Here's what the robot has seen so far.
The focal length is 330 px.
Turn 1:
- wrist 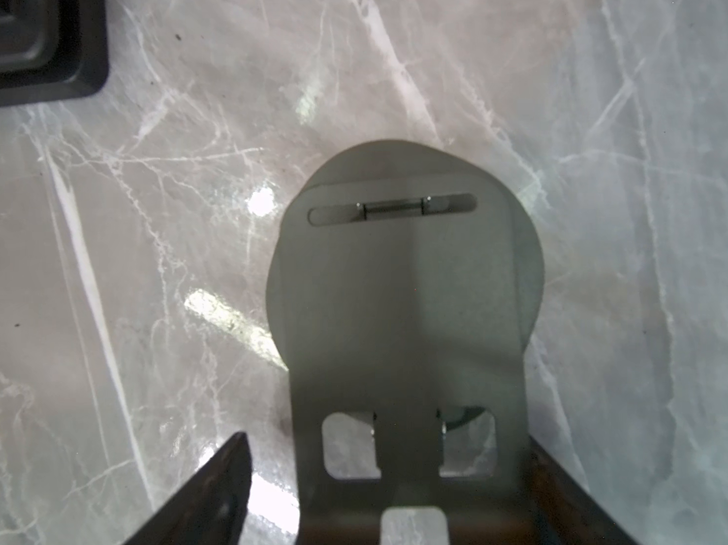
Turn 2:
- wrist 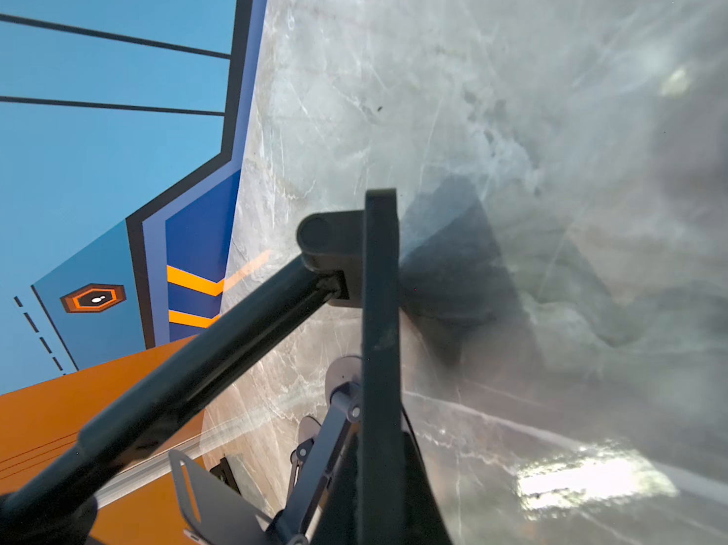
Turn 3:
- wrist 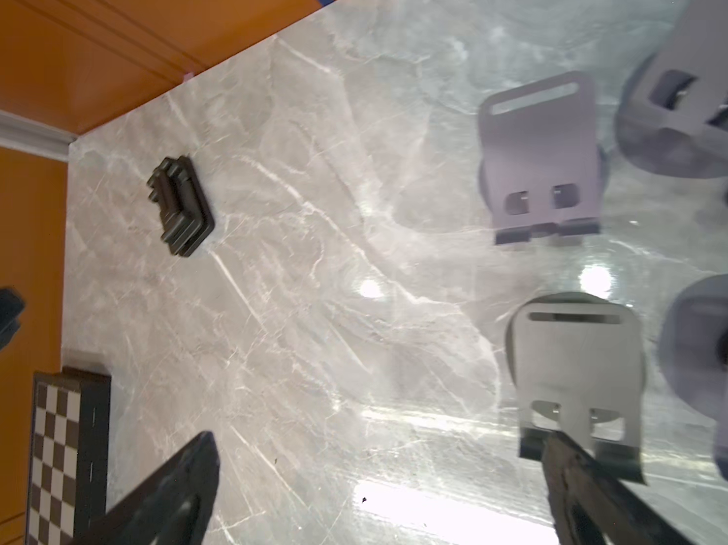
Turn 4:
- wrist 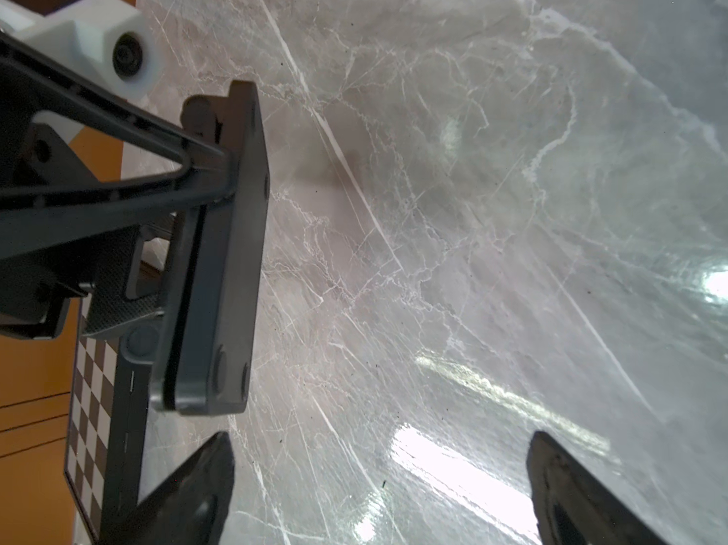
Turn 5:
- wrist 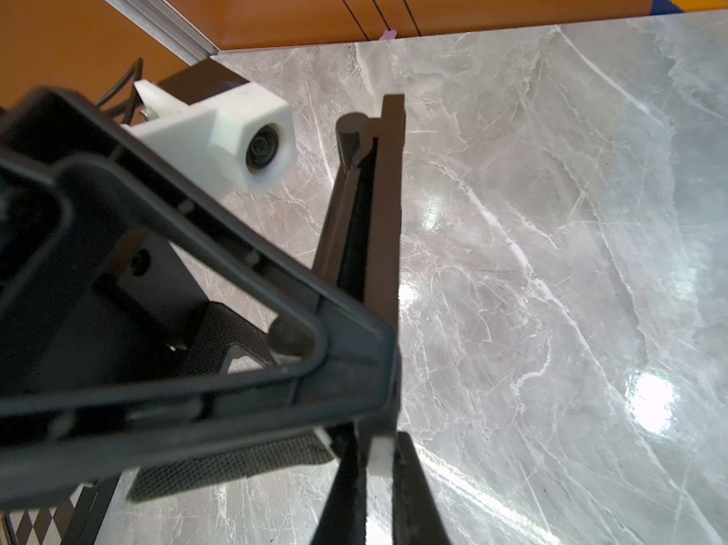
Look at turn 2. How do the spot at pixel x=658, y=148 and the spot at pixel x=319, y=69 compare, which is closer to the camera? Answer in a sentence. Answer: Of the spot at pixel x=658, y=148 and the spot at pixel x=319, y=69, the shallower in depth is the spot at pixel x=658, y=148.
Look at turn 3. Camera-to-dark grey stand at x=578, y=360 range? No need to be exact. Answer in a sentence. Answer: From the lens, the dark grey stand at x=578, y=360 is about 0.17m away.
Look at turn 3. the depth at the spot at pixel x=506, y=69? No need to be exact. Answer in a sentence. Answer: The z-distance from the camera to the spot at pixel x=506, y=69 is 0.26m.
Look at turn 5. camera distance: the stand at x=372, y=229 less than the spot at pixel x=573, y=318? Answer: yes
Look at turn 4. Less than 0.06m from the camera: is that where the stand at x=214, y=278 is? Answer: no
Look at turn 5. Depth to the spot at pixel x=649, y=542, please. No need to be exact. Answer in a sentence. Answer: Along the camera's viewing axis, the spot at pixel x=649, y=542 is 0.18m out.
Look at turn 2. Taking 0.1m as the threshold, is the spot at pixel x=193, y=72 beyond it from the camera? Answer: yes
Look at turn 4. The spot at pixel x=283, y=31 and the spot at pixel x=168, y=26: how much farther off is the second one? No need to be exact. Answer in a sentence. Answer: The offset in depth of the spot at pixel x=168, y=26 relative to the spot at pixel x=283, y=31 is 0.14m.
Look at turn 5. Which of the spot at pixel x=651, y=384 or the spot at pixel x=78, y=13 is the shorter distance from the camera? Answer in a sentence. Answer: The nearer to the camera, of the spot at pixel x=651, y=384 and the spot at pixel x=78, y=13, is the spot at pixel x=651, y=384.
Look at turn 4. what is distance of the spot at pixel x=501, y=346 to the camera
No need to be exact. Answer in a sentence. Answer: The depth of the spot at pixel x=501, y=346 is 0.16m.
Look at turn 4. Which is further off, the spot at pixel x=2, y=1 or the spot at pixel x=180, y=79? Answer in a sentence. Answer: Comparing how far the spot at pixel x=2, y=1 and the spot at pixel x=180, y=79 are from the camera, the farther is the spot at pixel x=180, y=79.
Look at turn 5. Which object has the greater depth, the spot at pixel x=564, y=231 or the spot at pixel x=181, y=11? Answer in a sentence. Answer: Of the pair the spot at pixel x=564, y=231 and the spot at pixel x=181, y=11, the one farther out is the spot at pixel x=181, y=11.
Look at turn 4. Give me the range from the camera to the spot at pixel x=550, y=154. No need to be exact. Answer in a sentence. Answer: Seen from the camera, the spot at pixel x=550, y=154 lies at a depth of 0.15m.
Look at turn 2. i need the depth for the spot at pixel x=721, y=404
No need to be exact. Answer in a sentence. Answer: Looking through the camera, the spot at pixel x=721, y=404 is about 0.07m away.
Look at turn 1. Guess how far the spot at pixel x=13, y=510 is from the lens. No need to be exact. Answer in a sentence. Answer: The distance from the camera to the spot at pixel x=13, y=510 is 0.13m.
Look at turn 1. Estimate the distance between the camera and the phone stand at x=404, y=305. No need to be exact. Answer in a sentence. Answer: The estimated depth of the phone stand at x=404, y=305 from the camera is 0.08m.
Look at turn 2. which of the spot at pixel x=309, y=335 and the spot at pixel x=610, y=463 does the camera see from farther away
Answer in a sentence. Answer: Between the spot at pixel x=309, y=335 and the spot at pixel x=610, y=463, the greater distance from the camera belongs to the spot at pixel x=309, y=335.
